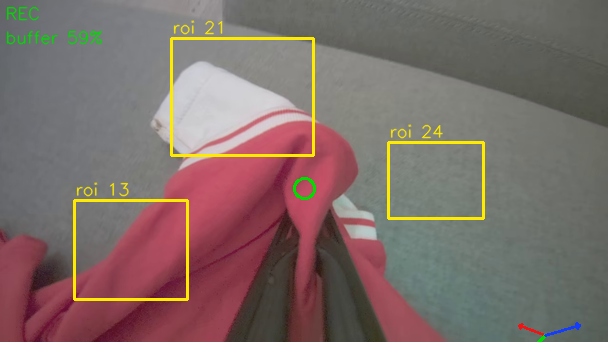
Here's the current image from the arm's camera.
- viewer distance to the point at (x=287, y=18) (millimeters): 264
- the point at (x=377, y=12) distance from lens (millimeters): 241
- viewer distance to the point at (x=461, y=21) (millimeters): 228
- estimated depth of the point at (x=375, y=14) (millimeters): 242
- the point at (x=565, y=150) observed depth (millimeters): 152
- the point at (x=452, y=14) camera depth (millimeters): 228
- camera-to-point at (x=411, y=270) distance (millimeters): 120
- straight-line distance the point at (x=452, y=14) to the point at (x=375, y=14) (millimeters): 77
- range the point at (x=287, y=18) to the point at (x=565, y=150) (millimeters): 284
